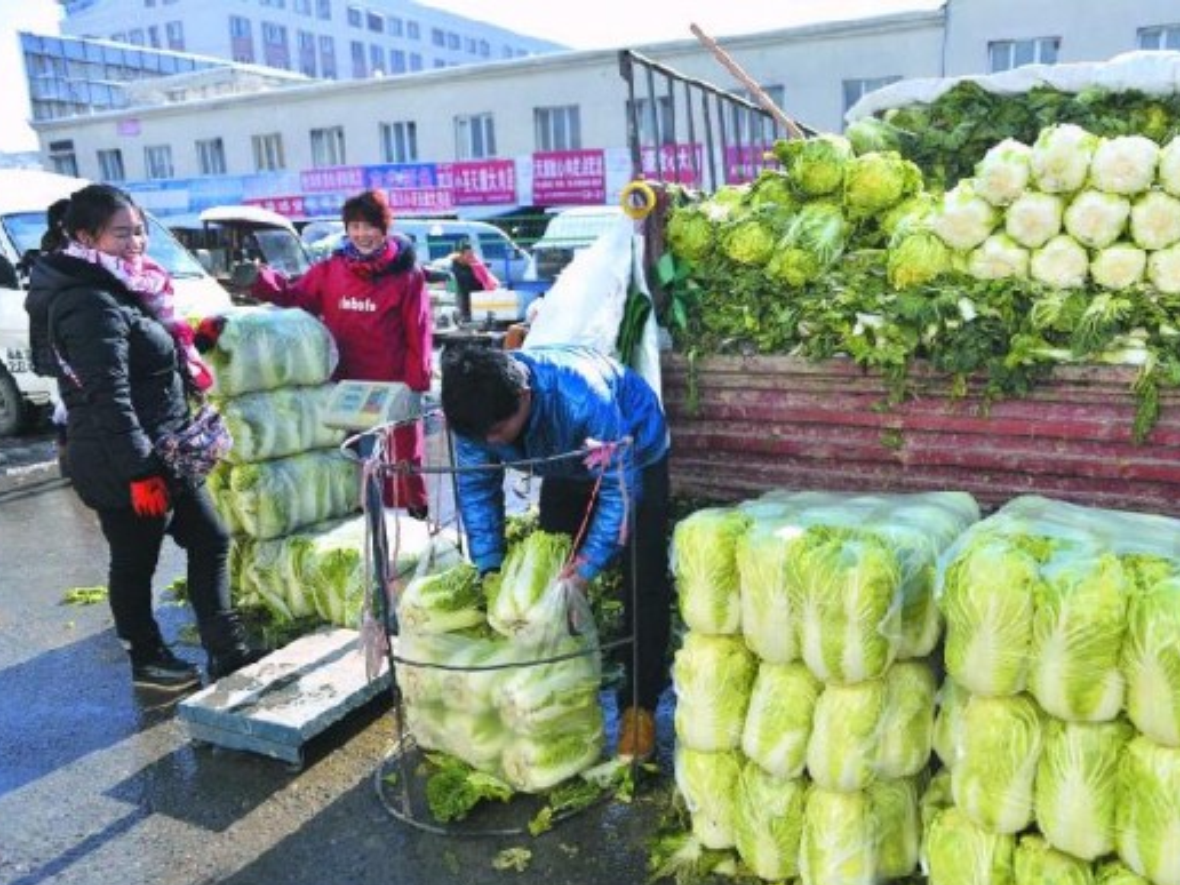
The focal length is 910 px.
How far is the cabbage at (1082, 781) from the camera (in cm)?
221.9
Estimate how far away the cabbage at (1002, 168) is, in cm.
444.9
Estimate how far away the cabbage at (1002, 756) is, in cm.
231.2
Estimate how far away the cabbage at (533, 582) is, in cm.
325.8
